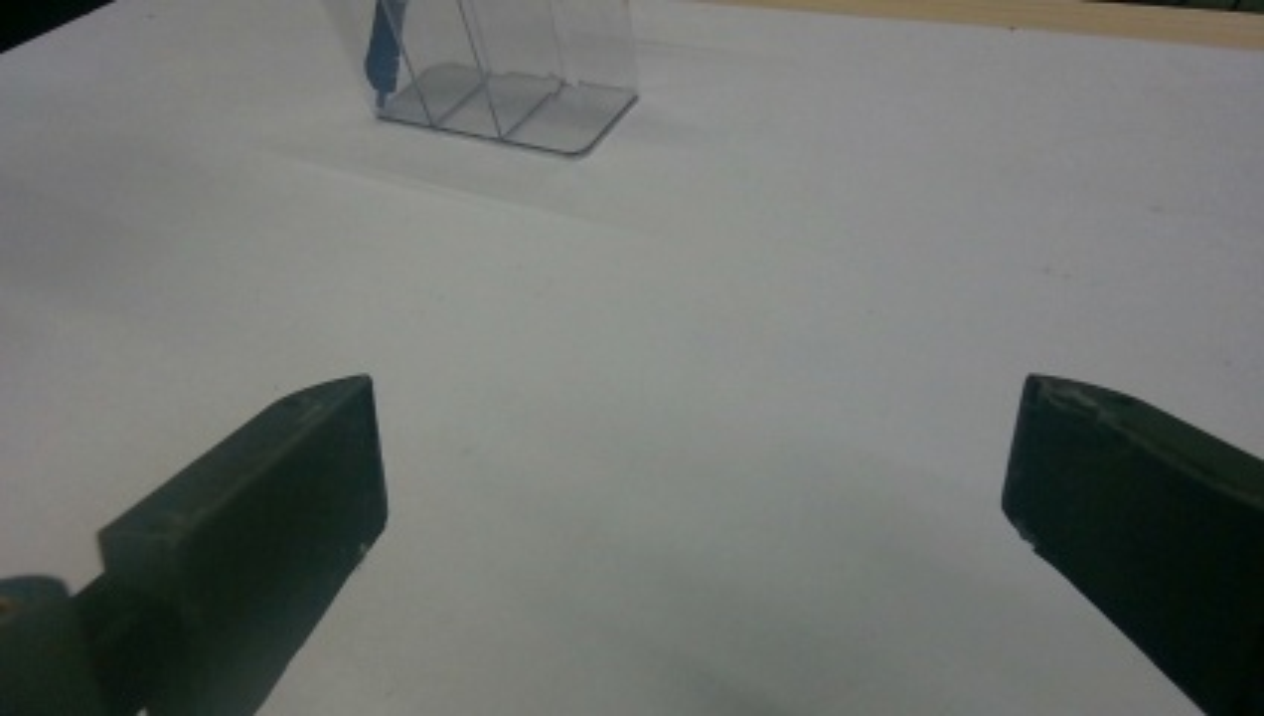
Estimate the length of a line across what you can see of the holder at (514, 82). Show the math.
True span ≈ 12.7 cm
Edges: (368, 77), (636, 77)
Apparent span = 636 - 368 = 268 px
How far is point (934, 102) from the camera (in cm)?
27.7
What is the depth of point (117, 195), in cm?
30.7
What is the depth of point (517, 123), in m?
0.29
